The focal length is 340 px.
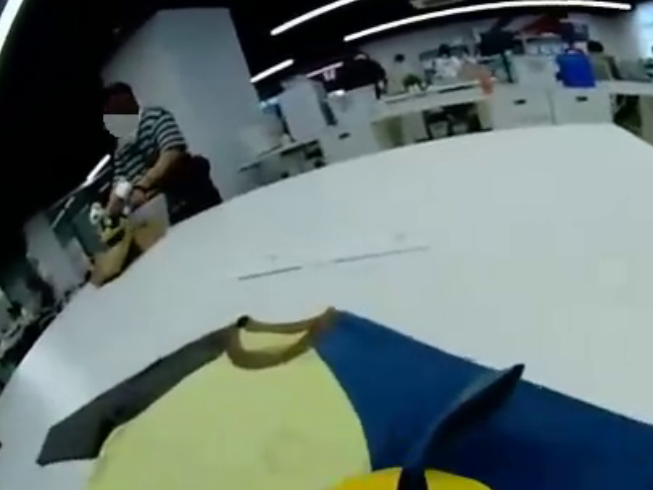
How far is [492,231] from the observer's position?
37.1 centimetres

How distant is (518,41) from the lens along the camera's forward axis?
14.224 ft

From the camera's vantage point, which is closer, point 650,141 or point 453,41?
point 650,141

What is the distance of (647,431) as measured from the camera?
10.4 centimetres

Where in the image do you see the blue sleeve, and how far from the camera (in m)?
[516, 445], 0.140 m

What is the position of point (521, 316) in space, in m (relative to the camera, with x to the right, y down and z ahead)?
(0.155, 0.054, 0.237)

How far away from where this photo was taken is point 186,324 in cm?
48.3

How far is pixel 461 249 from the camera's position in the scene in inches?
14.17

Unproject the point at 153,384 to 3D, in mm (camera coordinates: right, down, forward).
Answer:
(-229, 159, 372)

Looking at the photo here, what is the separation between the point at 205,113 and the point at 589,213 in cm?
284.5

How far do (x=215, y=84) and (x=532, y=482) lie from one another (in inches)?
128.69

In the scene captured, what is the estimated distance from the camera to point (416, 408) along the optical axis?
0.655 ft

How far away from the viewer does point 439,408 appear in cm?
19.2

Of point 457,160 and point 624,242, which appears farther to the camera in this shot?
point 457,160

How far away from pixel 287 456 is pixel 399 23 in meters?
6.44

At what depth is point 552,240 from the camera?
12.15 inches

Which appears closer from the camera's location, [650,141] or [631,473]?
[631,473]

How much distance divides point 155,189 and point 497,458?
162.2cm
